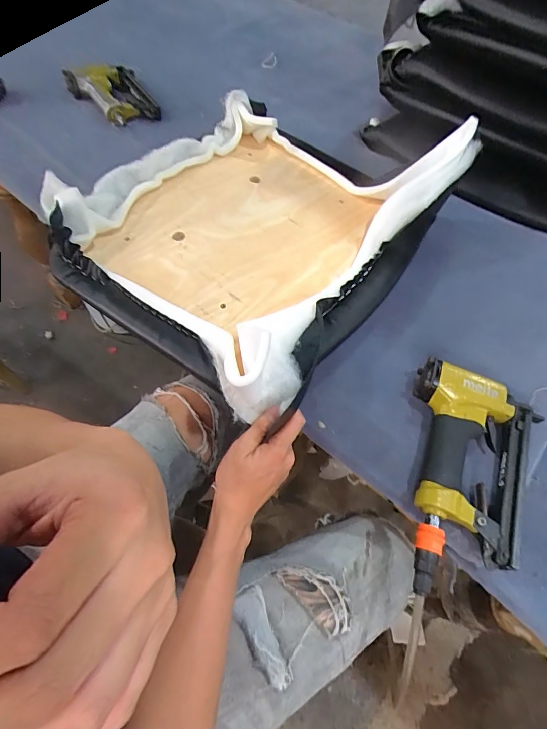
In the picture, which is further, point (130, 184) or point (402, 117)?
point (402, 117)

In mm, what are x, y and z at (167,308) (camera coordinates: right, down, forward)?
(-133, -71, 489)

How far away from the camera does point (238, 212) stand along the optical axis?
576 mm

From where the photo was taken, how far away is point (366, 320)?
505 mm

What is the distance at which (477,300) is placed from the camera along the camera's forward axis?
56.4 centimetres

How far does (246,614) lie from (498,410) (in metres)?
0.350

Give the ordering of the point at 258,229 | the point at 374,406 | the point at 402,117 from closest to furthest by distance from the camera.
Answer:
the point at 374,406, the point at 258,229, the point at 402,117

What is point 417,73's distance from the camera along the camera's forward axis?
2.212 ft

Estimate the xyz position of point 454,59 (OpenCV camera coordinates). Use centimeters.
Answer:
(29.5, -49.8, 63.4)

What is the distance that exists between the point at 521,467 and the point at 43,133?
0.947 meters

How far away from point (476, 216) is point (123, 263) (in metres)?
0.570

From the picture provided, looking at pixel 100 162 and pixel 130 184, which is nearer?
pixel 130 184

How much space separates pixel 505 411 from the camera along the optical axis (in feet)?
1.444

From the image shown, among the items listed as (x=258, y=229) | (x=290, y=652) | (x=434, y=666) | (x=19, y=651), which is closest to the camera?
(x=19, y=651)

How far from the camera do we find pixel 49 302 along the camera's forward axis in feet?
4.719

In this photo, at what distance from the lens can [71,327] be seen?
1423mm

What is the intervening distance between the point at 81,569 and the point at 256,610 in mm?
345

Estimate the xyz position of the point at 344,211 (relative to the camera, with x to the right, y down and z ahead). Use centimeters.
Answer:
(10.7, -23.2, 58.7)

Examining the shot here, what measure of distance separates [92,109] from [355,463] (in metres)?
0.828

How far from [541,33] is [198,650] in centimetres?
91.6

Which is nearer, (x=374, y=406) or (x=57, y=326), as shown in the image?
(x=374, y=406)

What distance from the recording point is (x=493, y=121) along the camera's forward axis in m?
0.590

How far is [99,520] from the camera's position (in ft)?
0.420
